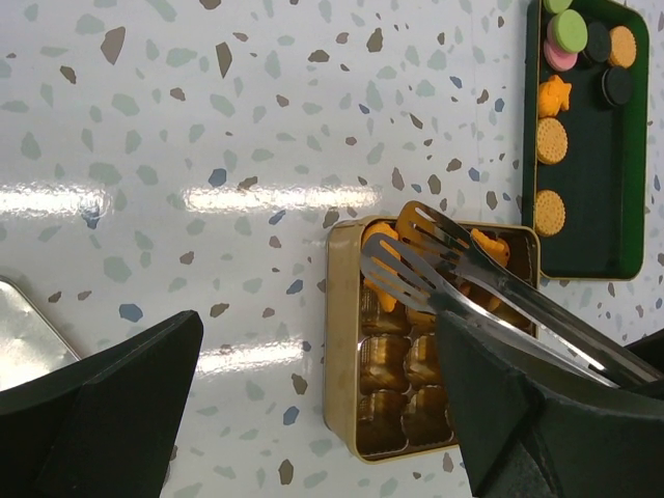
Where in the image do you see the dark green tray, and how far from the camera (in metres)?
(597,166), 0.471 metres

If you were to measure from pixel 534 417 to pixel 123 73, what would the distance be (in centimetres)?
31.5

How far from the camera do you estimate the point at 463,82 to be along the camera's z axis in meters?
0.39

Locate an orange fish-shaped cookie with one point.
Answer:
[388,302]

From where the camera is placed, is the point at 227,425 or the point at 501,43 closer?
the point at 227,425

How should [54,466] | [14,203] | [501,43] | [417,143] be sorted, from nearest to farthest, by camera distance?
[54,466] → [14,203] → [417,143] → [501,43]

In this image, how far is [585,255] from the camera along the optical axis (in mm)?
462

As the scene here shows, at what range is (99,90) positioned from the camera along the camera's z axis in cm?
27.1

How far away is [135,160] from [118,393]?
0.23 m

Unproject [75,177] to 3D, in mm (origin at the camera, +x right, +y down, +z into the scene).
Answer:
(-175, -49, 266)

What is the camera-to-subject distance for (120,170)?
0.907 feet

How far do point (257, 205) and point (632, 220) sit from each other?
445 mm

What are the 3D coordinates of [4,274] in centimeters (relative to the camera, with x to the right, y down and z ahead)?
(-20.9, 1.4, 25.0)

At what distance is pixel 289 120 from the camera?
12.77 inches

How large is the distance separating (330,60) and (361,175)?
99mm

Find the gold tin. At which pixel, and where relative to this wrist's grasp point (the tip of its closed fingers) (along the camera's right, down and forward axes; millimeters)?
(339, 342), offset (9, 46, 168)

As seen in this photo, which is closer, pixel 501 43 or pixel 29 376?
pixel 29 376

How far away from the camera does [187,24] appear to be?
0.963ft

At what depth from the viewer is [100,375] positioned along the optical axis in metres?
0.09

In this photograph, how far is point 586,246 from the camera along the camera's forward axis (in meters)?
0.46
